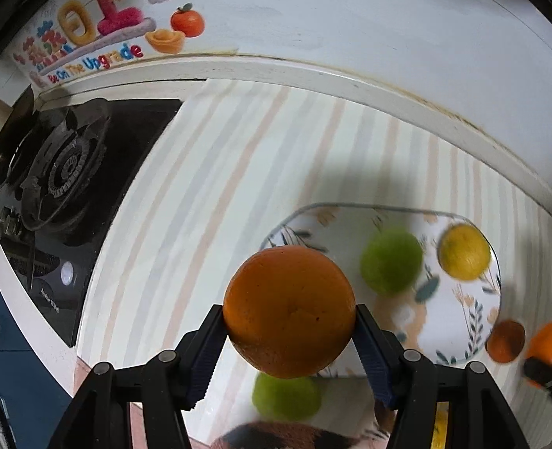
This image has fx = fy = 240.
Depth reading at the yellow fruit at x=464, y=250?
Roughly 0.171 m
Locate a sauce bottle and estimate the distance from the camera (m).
I'd need a view that shows the sauce bottle, and this one doesn't.
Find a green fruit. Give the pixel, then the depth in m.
x=390, y=261, 0.173 m
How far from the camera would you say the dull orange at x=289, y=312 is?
Roughly 0.088 m
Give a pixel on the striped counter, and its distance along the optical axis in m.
x=207, y=183, 0.271 m
